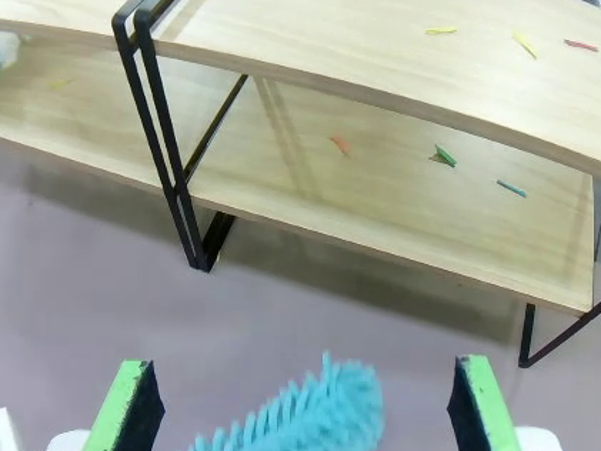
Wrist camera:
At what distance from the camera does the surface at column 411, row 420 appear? 52.6 centimetres
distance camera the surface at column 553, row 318 58.7 centimetres
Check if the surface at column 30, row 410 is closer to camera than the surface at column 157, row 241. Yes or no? yes
